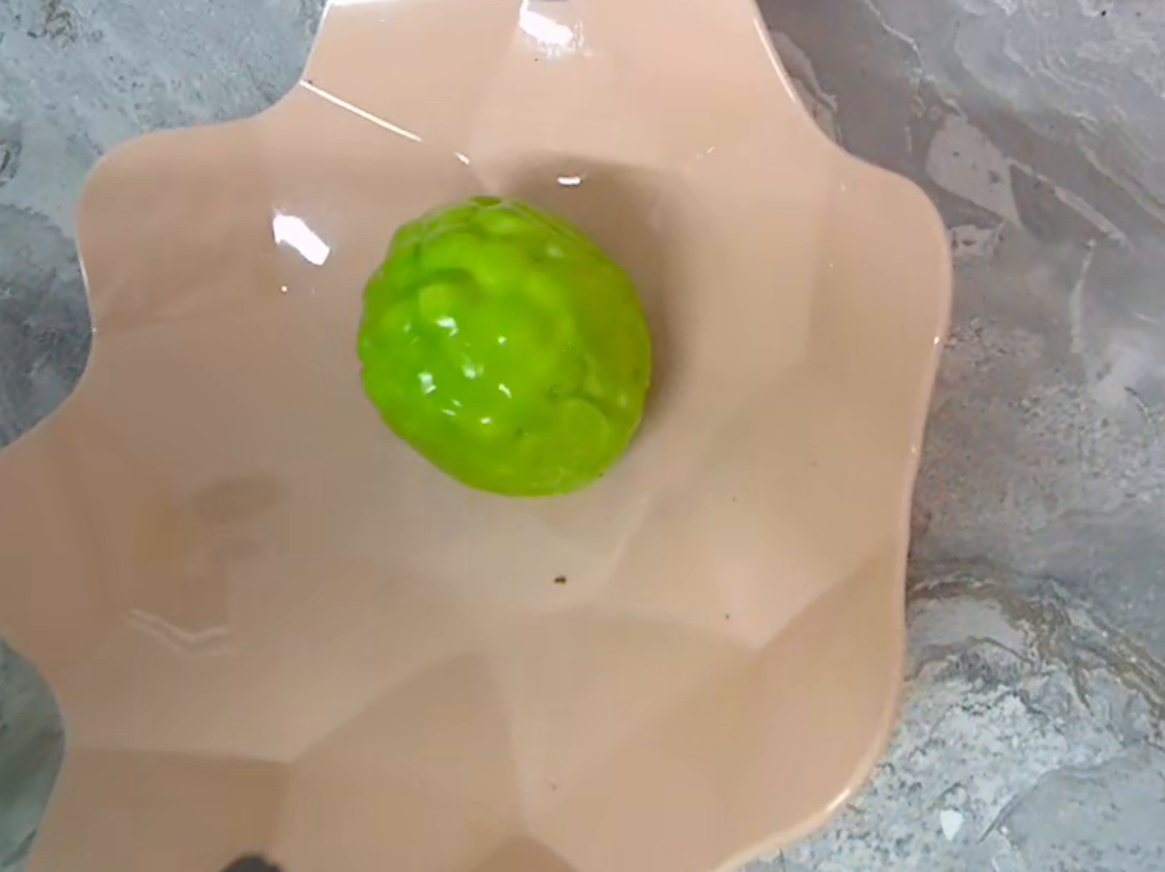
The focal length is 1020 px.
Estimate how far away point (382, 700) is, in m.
0.266
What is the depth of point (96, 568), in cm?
26.8
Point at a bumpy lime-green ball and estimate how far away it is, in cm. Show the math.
Location: (509, 358)
Edge pixels: (375, 274), (639, 422)
Span in pixels = sqrt((639 - 375)^2 + (422 - 274)^2) = 303 px
Actual span: about 7.2 cm
Distance from the camera = focal length * actual span / span in pixels = 1020 * 7.2 / 303 = 24.2 cm
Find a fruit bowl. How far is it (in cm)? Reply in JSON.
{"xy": [509, 710], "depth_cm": 26.0}
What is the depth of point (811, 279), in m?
0.249
